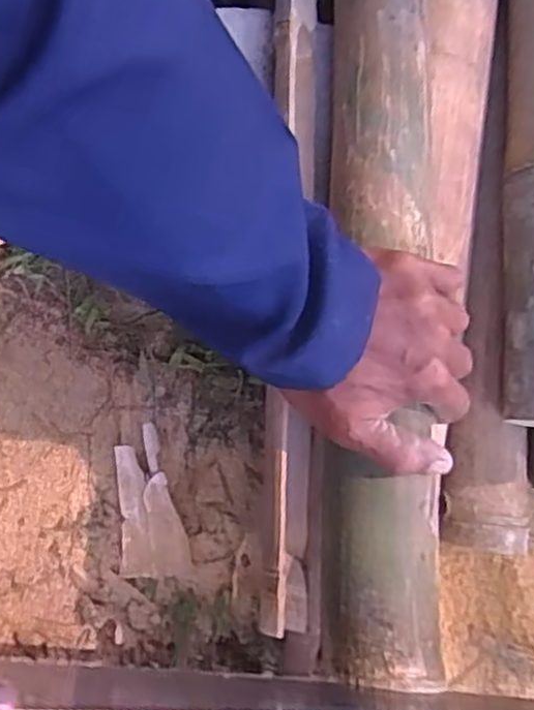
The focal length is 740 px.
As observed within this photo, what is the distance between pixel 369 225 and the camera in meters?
0.452

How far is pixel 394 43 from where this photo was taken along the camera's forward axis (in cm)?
46.2

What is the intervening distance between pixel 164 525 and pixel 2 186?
347mm

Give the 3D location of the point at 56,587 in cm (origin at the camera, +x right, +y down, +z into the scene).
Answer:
(-16.0, 17.1, 56.6)

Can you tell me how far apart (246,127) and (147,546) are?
14.48 inches

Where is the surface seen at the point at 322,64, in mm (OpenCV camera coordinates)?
(38, -207, 514)

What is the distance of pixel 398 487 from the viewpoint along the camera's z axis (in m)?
0.426

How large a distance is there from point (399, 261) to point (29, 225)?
8.27 inches

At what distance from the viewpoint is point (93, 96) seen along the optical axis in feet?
0.751

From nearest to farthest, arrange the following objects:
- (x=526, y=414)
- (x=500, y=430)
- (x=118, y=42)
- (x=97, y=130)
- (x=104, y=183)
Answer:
(x=118, y=42), (x=97, y=130), (x=104, y=183), (x=526, y=414), (x=500, y=430)

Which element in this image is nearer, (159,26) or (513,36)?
(159,26)

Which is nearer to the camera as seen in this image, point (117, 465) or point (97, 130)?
point (97, 130)

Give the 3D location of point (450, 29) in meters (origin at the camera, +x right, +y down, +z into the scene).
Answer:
(0.125, -0.226, 0.513)

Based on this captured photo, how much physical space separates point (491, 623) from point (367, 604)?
0.202 metres

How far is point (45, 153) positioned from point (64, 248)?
85 millimetres

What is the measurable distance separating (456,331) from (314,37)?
22.9 centimetres

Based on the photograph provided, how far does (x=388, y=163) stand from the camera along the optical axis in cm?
45.2

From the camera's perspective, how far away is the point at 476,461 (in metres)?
0.544

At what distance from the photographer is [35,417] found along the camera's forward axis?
1.876ft

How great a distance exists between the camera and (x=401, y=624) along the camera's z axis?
1.366ft

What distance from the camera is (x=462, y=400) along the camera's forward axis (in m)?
0.434

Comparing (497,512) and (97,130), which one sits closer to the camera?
(97,130)

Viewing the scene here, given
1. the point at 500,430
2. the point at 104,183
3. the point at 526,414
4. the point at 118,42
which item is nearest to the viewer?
the point at 118,42
